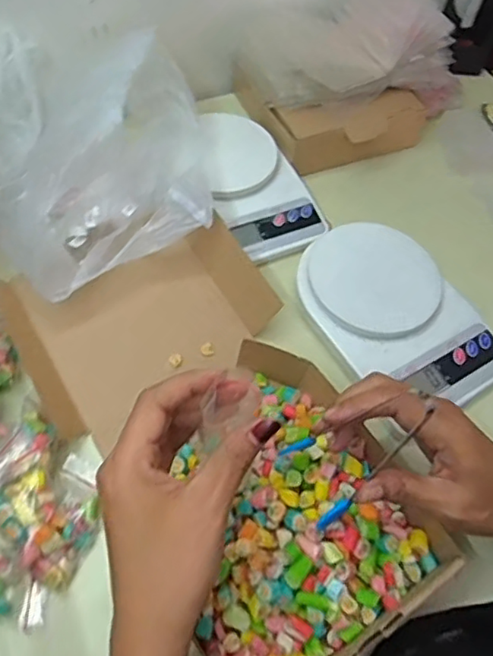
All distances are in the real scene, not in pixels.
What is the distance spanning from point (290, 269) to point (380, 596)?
0.272 m

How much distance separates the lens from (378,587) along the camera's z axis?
0.407 meters

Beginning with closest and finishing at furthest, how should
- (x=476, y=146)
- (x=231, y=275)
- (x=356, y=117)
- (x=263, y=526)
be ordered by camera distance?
(x=263, y=526), (x=231, y=275), (x=356, y=117), (x=476, y=146)

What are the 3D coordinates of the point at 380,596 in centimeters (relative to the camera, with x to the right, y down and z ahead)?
(8.3, 16.7, 40.4)

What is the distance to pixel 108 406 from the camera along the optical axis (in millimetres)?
471

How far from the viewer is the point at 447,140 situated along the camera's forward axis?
64.0 centimetres

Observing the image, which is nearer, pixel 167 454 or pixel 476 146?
pixel 167 454

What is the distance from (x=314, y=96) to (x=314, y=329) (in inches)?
9.27

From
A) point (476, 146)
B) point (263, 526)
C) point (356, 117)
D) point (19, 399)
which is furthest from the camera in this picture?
point (476, 146)

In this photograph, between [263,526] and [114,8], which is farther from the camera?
[114,8]

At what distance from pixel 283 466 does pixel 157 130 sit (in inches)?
12.15

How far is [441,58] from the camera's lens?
23.45 inches

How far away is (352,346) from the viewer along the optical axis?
49.5cm

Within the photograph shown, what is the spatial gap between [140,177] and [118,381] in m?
0.180

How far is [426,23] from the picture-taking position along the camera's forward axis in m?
0.553

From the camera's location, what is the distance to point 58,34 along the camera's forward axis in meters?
0.520

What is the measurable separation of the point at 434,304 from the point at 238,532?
24.6cm

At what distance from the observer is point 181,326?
1.645ft

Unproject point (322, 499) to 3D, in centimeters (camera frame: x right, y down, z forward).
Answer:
(5.0, 11.2, 41.5)

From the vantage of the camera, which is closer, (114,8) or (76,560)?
(76,560)

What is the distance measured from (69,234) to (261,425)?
0.275 meters

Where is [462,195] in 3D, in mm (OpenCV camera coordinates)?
(229, -143, 624)

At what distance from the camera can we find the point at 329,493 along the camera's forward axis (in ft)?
1.368
